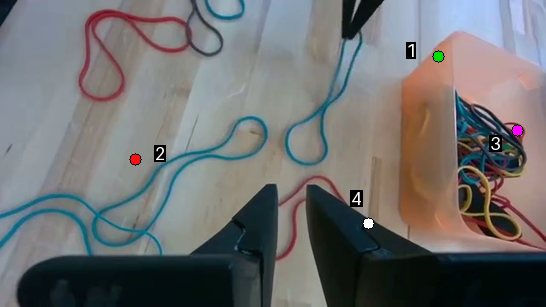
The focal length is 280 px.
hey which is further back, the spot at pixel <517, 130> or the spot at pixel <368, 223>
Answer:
the spot at pixel <517, 130>
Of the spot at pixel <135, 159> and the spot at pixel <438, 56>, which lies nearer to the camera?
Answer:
the spot at pixel <135, 159>
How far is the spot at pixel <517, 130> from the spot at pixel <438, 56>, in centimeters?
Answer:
19.1 cm
